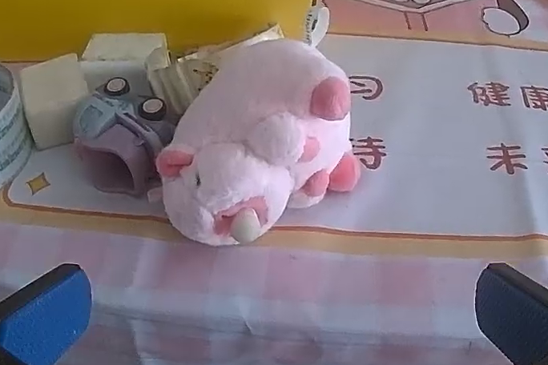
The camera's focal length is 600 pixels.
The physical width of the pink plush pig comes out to 10 cm.
